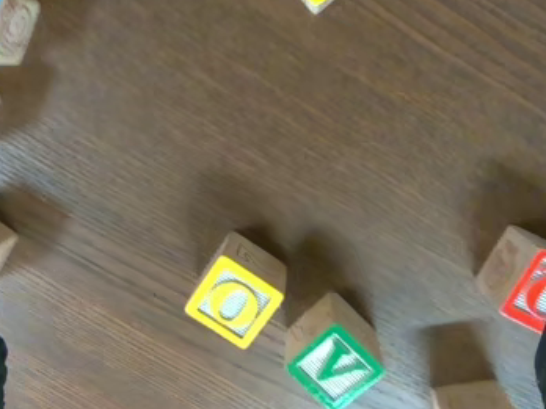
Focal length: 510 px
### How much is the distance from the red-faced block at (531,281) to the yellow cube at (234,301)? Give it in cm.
Just about 11.2 cm.

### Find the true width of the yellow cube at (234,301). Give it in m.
The yellow cube at (234,301): about 0.032 m.

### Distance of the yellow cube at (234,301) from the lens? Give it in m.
Roughly 0.203 m from the viewpoint.

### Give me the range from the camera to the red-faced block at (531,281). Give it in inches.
Approximately 7.4 in.

